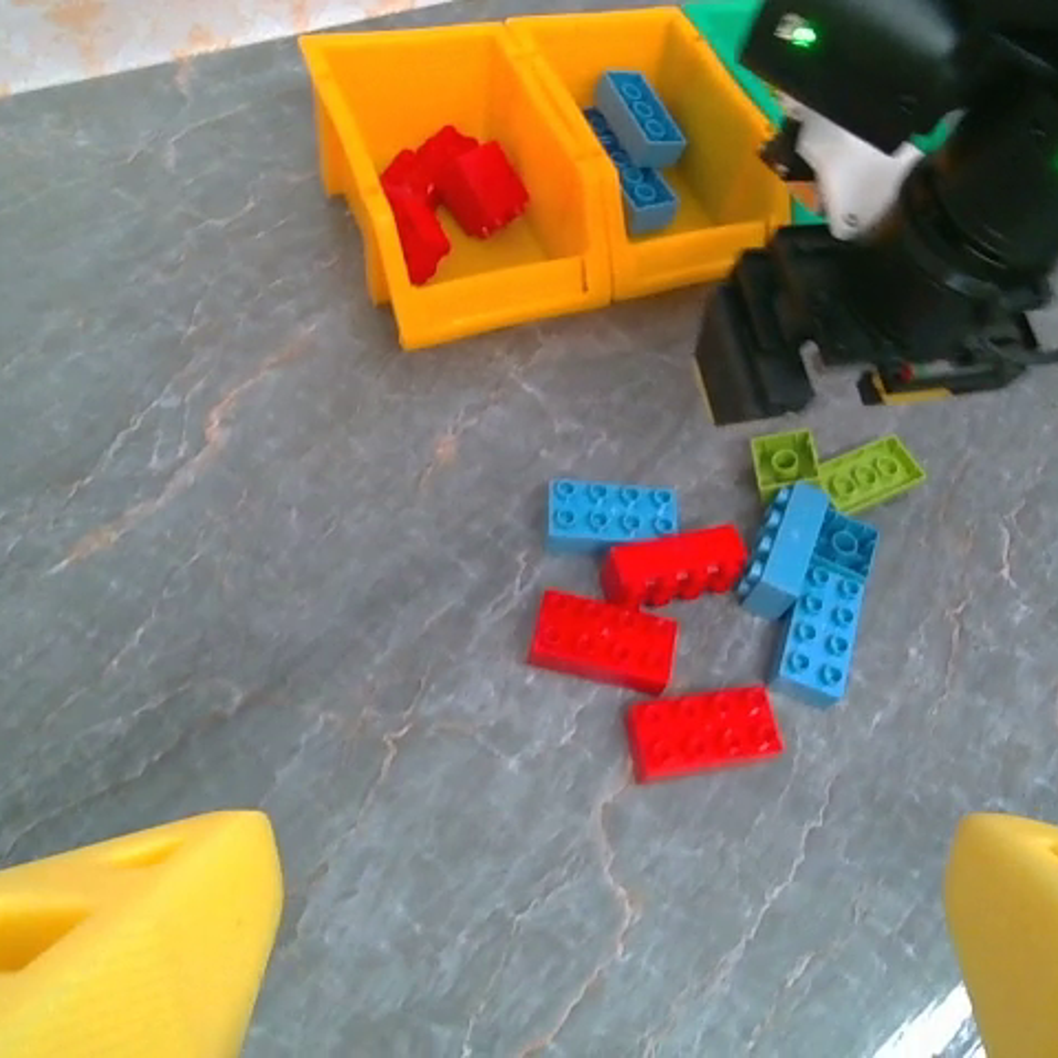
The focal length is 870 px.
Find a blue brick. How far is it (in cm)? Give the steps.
Location: (642, 122)
Edge pixels: (608, 73), (669, 165)
Size in the image = sqrt((669 - 608)^2 + (165 - 73)^2) = 110 px
Physical size: about 7.1 cm
Depth = focal length * physical size / size in the image = 870 * 7.1 / 110 = 56.2 cm
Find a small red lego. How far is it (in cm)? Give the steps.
Location: (662, 571)
Edge pixels: (601, 582), (749, 554)
Size in the image = sqrt((749 - 601)^2 + (582 - 554)^2) = 151 px
Physical size: about 7.1 cm
Depth = focal length * physical size / size in the image = 870 * 7.1 / 151 = 40.9 cm
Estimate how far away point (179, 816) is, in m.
0.341
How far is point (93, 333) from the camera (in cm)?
44.3
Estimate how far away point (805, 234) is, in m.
0.333
